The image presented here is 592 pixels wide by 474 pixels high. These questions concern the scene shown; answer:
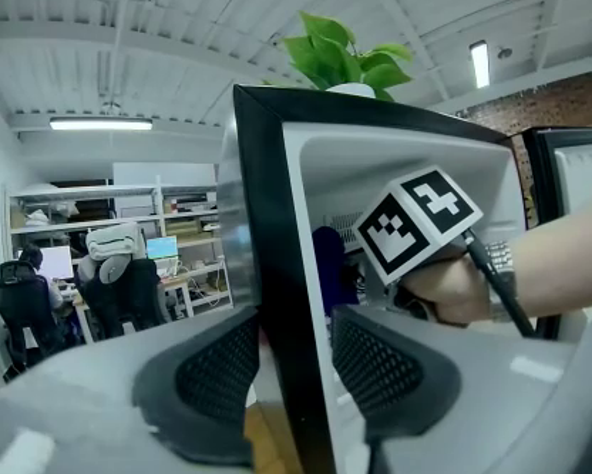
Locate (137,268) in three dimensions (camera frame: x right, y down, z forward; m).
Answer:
(-0.942, 0.219, 1.130)

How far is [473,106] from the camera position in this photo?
250.5 cm

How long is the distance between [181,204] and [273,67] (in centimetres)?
230.5

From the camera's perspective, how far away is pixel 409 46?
1728mm

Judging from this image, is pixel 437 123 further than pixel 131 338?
Yes

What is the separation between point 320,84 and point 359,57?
0.224ft

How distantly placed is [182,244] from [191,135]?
1.780m

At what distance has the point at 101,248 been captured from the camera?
939mm

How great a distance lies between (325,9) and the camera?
4.047 ft

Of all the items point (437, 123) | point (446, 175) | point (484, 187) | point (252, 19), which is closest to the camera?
point (437, 123)

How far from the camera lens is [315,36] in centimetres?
20.3

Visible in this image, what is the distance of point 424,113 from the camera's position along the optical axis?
0.440 ft

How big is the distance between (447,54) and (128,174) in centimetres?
522.7

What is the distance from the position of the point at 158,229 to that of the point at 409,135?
11.122 ft

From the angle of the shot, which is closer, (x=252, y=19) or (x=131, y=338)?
(x=131, y=338)

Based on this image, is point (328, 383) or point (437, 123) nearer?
point (328, 383)

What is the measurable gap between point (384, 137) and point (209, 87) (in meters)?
2.941

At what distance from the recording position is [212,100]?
2463 mm

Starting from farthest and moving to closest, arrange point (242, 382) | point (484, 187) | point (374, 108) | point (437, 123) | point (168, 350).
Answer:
point (484, 187) > point (437, 123) > point (374, 108) > point (242, 382) > point (168, 350)

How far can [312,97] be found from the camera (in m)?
0.097

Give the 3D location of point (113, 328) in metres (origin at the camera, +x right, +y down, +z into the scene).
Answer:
(-1.115, 0.613, 1.079)

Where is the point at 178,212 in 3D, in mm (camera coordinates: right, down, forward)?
(-1689, -306, 2852)

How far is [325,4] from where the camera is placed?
118.4cm
